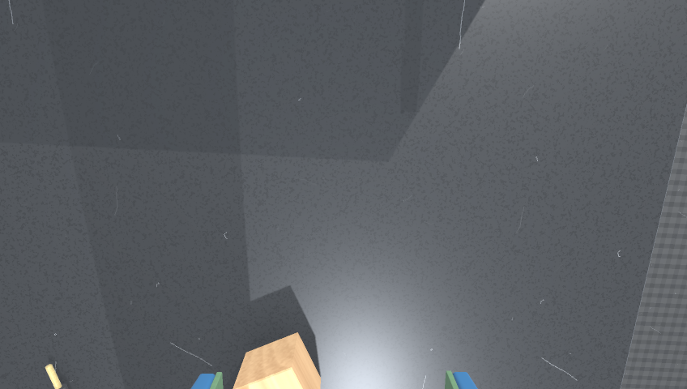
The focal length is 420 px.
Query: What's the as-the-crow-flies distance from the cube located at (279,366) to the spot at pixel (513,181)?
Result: 180mm
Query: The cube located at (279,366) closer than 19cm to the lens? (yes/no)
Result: no
